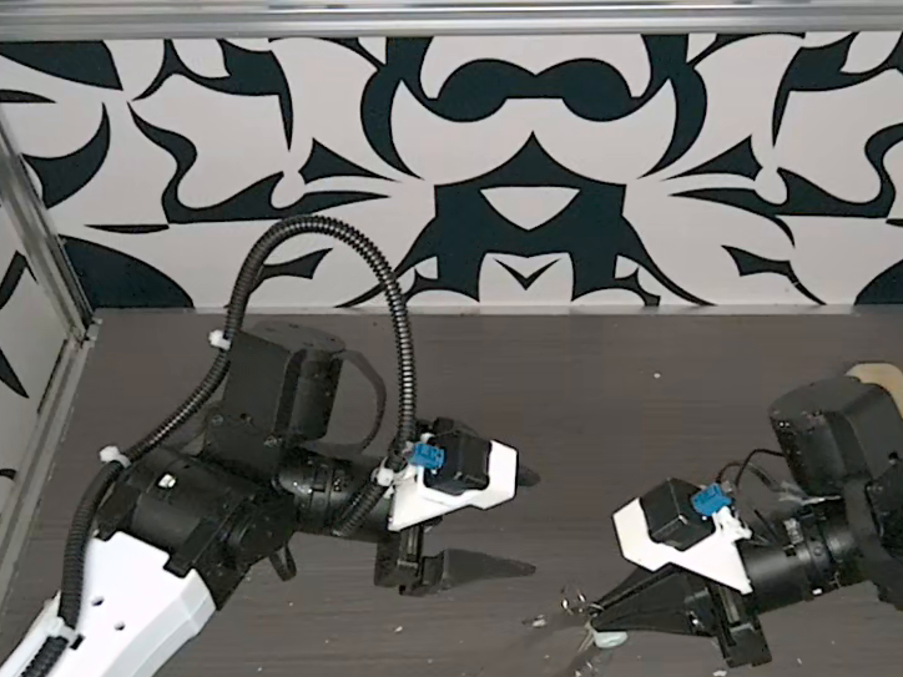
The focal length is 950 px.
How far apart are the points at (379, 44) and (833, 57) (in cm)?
48.3
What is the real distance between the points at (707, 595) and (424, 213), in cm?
71.7
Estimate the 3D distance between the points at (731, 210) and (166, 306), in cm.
74.3
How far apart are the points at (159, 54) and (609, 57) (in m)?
0.475
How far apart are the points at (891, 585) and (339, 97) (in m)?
0.783
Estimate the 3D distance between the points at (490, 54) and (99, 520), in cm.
69.3
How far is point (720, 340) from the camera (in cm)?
124.6
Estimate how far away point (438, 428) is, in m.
0.618
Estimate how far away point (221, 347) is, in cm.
54.8
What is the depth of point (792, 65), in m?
1.015
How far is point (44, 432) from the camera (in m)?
1.178
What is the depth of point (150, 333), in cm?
123.5
